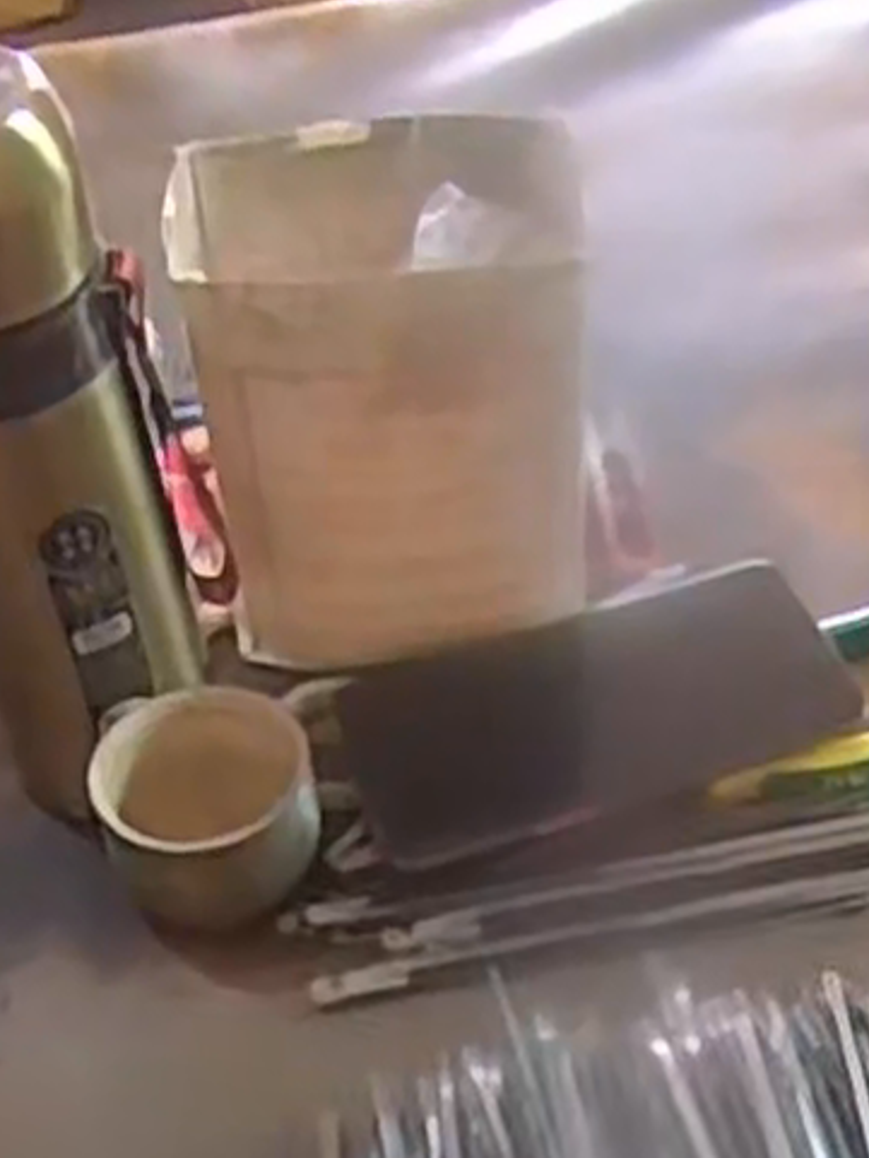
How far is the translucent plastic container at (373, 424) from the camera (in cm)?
57.7
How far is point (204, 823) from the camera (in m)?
0.511
